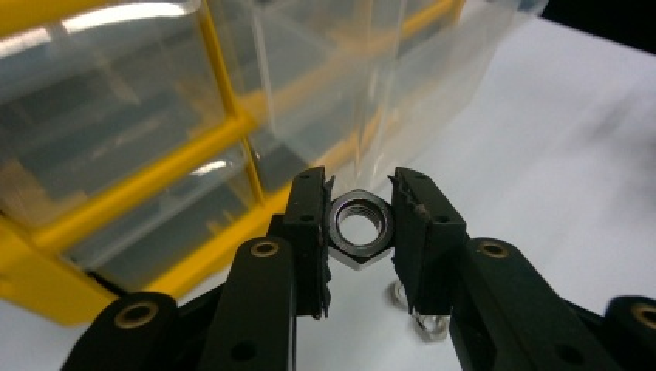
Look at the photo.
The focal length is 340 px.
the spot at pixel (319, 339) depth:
24.3 cm.
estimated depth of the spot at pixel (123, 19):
13.1 cm.
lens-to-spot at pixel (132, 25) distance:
13.3 cm.
